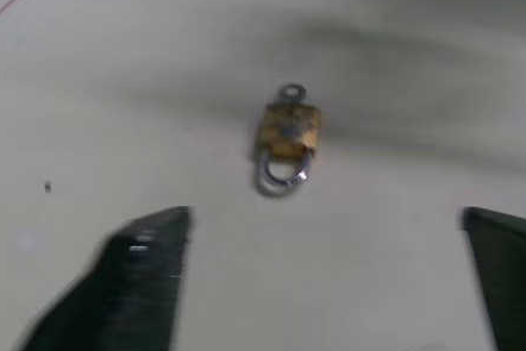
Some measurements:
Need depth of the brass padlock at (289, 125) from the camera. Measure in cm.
18.9
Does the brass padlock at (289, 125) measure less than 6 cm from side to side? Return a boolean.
True
